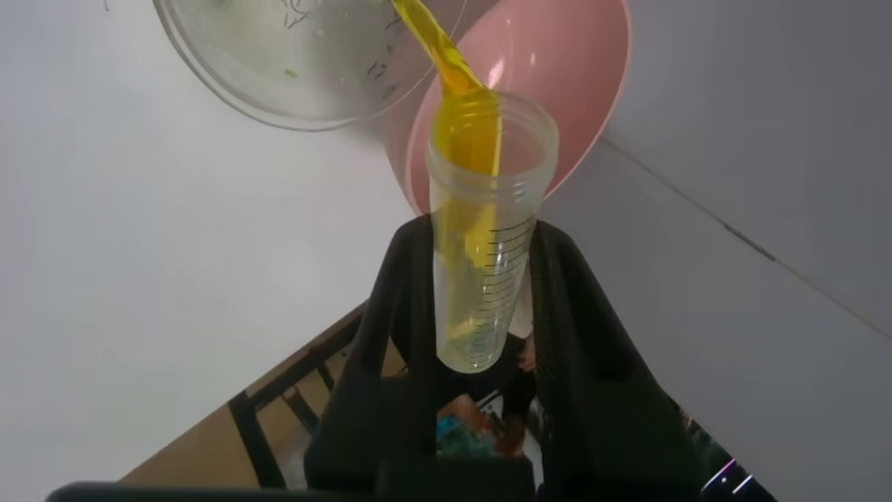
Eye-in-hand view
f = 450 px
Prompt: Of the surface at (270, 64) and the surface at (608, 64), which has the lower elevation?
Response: surface at (270, 64)

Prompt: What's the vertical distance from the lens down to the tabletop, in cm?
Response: 21.4

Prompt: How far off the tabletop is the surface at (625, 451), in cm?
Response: 21.5

